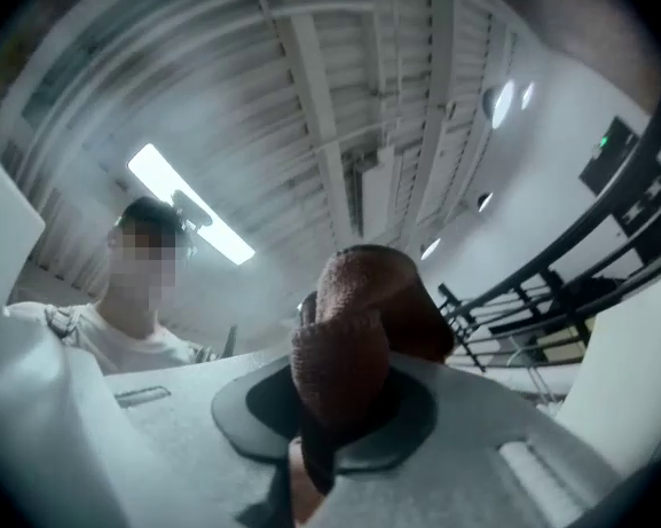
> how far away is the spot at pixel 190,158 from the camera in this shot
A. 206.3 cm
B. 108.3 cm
B
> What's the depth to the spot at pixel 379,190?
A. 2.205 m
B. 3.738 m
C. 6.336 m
A
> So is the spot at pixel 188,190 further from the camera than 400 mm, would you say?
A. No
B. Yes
B
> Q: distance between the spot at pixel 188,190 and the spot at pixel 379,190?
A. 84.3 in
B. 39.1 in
A
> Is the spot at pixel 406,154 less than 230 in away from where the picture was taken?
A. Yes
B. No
A
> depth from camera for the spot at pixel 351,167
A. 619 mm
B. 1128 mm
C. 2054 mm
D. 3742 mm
C
